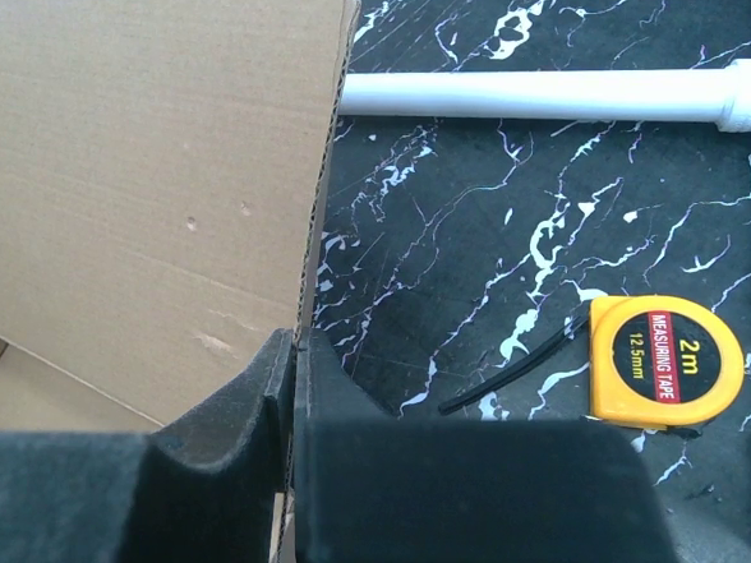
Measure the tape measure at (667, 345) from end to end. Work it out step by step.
Actual size ≈ 5.6 cm
Opposite edges: (667, 296), (667, 427)
Apparent size = 427 - 296 = 131 px
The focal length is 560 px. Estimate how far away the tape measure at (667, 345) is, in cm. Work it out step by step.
Depth = focal length · actual size / apparent size = 560 · 5.6 / 131 = 23.9 cm
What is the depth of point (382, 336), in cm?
29.6
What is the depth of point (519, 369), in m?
0.266
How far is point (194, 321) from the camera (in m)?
0.207
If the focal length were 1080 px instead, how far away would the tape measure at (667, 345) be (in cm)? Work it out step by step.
Depth = focal length · actual size / apparent size = 1080 · 5.6 / 131 = 46.2 cm
